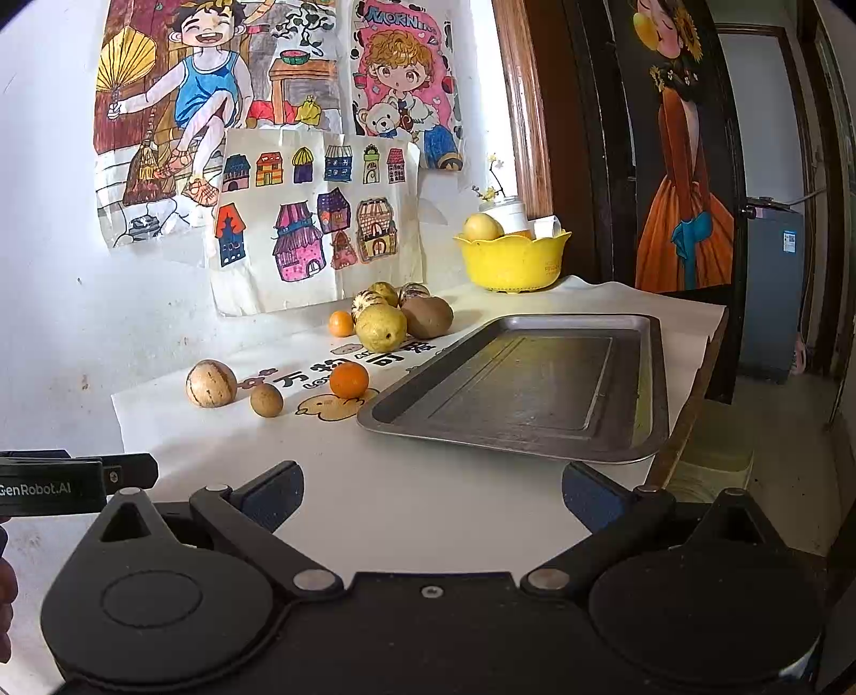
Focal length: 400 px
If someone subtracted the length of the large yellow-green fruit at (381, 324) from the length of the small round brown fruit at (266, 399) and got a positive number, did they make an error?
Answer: yes
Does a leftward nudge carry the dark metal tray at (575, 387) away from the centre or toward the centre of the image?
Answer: toward the centre
